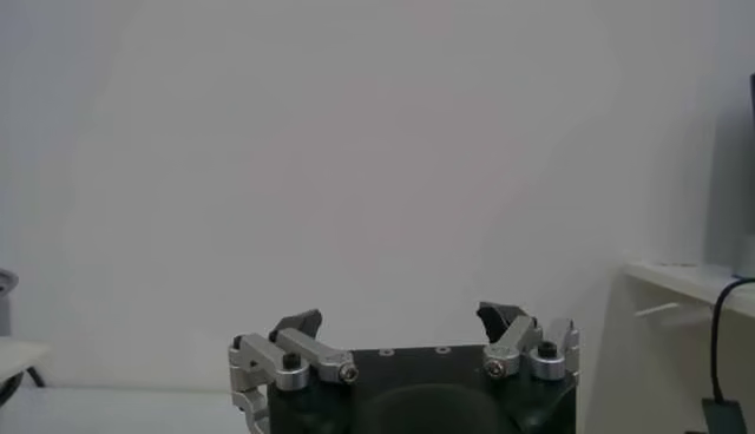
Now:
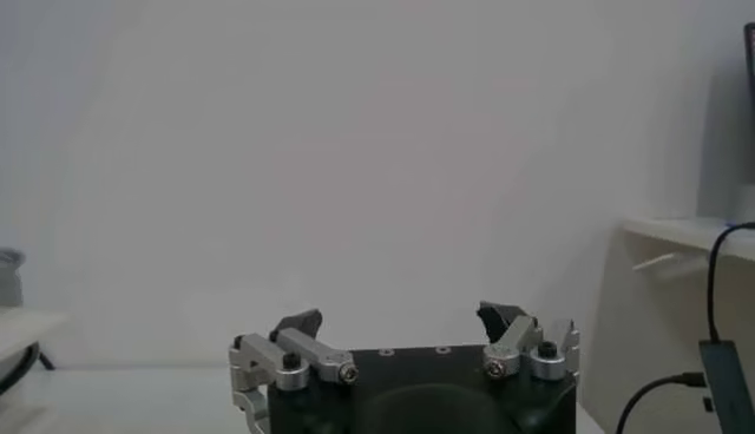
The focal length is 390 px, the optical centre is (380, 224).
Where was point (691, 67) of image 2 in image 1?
[696, 116]
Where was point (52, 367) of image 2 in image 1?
[43, 384]
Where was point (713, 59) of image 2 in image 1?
[717, 109]
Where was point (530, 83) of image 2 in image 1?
[534, 125]
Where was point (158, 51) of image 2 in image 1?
[173, 80]
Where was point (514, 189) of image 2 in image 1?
[516, 228]
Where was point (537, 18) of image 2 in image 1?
[543, 62]
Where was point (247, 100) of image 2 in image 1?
[255, 130]
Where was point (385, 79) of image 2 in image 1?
[391, 115]
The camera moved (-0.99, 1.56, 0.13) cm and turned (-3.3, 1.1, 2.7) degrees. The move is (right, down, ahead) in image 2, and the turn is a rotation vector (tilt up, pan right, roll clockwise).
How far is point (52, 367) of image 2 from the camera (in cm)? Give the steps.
Same point in image 1: (43, 384)
Lens distortion: small
Corrected for the turn = (43, 384) rotated by (3.3, -1.1, -2.7) degrees = (45, 376)
Disparity in y = 376 − 367 = 9 px, too small to triangulate
Depth by eye ≈ 56.3 cm
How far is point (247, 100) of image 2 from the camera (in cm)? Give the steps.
Same point in image 1: (255, 130)
Lens distortion: small
Corrected for the turn = (255, 130) rotated by (3.3, -1.1, -2.7) degrees = (240, 112)
Disparity in y = 112 − 100 = 12 px
Pixels from centre = 112 − 224 = -112 px
Depth = (focal length × move down − pixels from centre × move ahead) ÷ disparity = (390 × 1.56 − (-112) × 0.13) ÷ 12 = (608.4 − (-14.56)) ÷ 12 = 622.96 ÷ 12 = 51.9 cm
